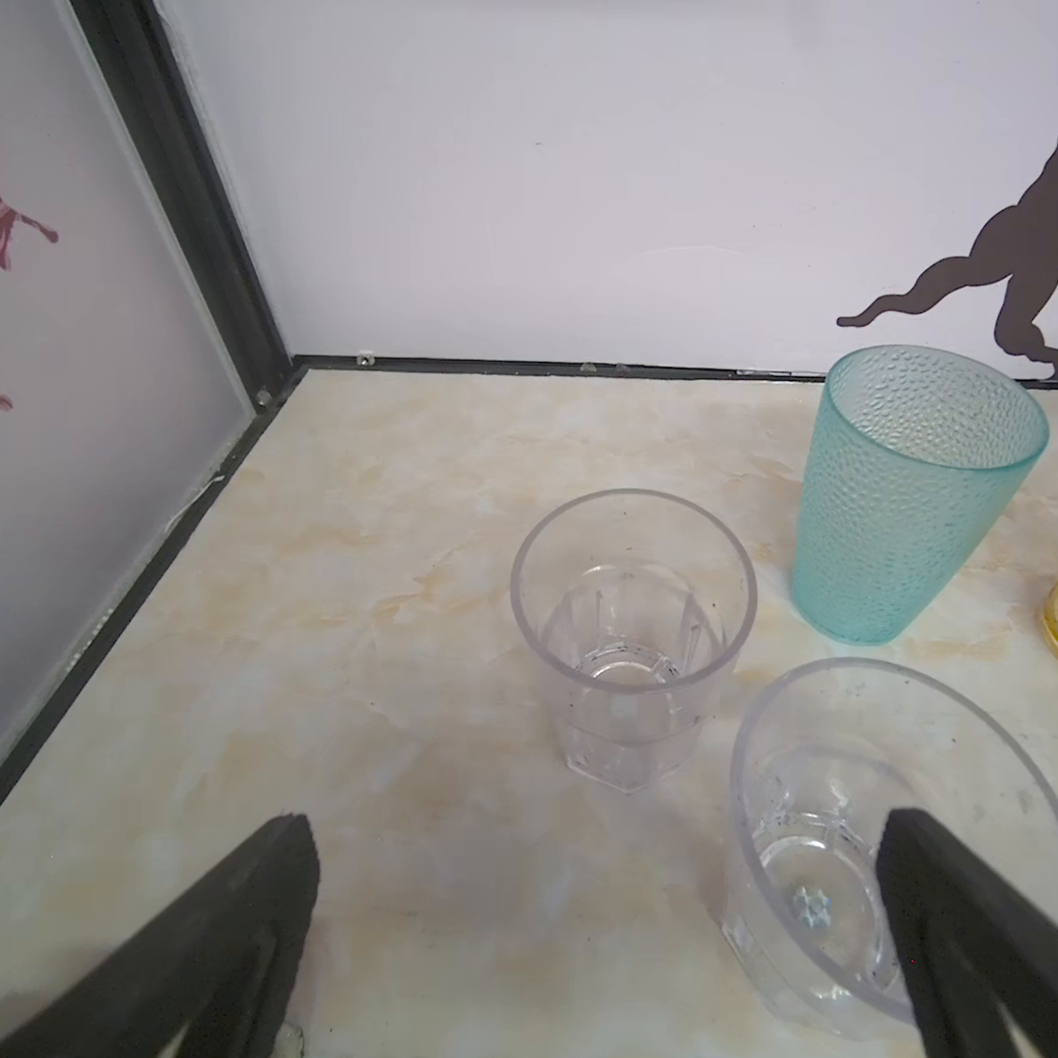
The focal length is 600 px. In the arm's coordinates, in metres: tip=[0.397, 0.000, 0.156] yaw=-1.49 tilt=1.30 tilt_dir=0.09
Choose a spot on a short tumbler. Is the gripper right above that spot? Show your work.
Short tumbler: pixel (929, 429)
Where the gripper would land: (597, 1038)
Offset right in the picture ≈ 0.151 m
Offset up in the picture ≈ 0.181 m
Picture right, in the arm's axes = (cos(yaw), sin(yaw)) = (cos(-1.49), sin(-1.49)) = (0.081, -0.997)
Picture up, in the arm's axes = (-sin(yaw), cos(yaw)) = (0.997, 0.081)
Move = offset right × picture right + offset up × picture up = 0.151 × (0.081, -0.997) + 0.181 × (0.997, 0.081) = (0.193, -0.136) m
Target = tip + move = (0.397, 0.000) + (0.193, -0.136) = (0.590, -0.136) m
Distance to move = √(0.193² + (-0.136)²) = 0.236 m
Lined up (within 0.02 m)? 0.236 ≥ 0.02, so no
